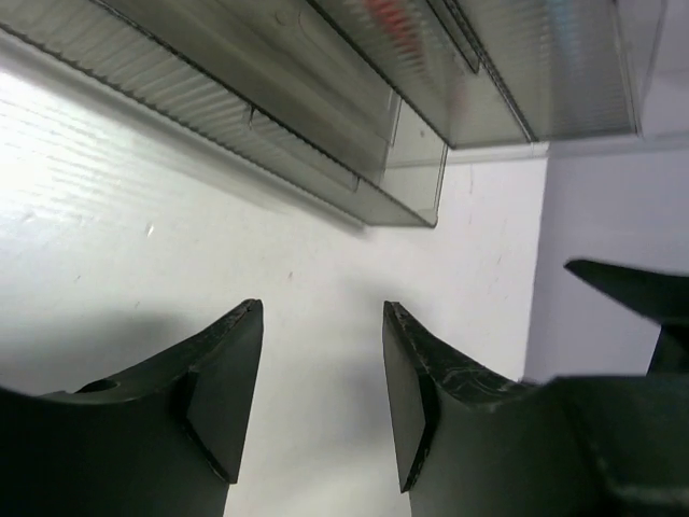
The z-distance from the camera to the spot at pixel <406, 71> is 8 inches.
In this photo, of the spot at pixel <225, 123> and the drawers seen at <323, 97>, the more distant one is the drawers seen at <323, 97>.
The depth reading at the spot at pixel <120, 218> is 7 inches.
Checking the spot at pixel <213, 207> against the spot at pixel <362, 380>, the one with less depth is the spot at pixel <213, 207>.
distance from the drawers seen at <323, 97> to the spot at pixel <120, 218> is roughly 5 inches
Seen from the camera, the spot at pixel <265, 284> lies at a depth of 9 inches.
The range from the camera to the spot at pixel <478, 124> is 9 inches.
